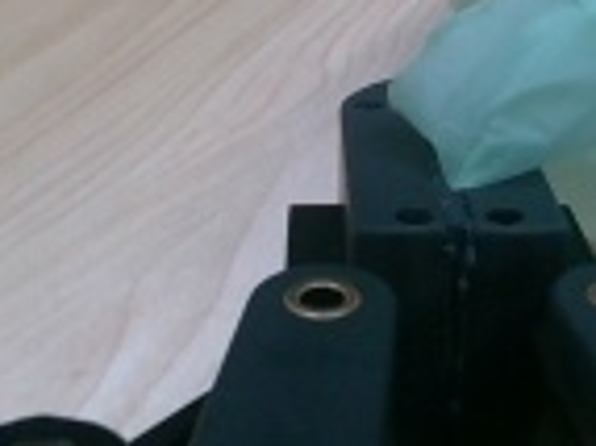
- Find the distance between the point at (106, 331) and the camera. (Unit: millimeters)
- 252 millimeters
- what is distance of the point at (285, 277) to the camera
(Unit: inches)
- 3.2 inches
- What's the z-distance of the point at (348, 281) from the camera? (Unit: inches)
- 3.2 inches
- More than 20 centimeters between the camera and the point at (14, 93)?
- Yes
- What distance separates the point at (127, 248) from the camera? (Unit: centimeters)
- 26.6 centimeters
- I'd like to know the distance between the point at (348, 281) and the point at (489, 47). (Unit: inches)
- 1.2 inches
